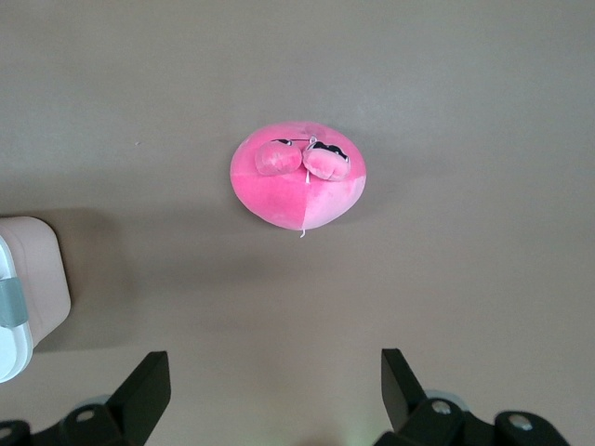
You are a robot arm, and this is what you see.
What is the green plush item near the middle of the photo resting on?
It's pink, not green, on a plain grey surface.

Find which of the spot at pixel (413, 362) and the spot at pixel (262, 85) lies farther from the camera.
The spot at pixel (413, 362).

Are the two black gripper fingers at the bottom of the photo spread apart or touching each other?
The gripper fingers are spread apart.

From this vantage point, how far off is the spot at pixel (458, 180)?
Around 57 cm.

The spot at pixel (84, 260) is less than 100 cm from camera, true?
Yes.

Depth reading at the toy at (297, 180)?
Around 43 cm.

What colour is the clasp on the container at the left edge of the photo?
The clasp is a greyish blue-green.

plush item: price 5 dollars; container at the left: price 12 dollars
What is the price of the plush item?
The plush item's price is 5 dollars.

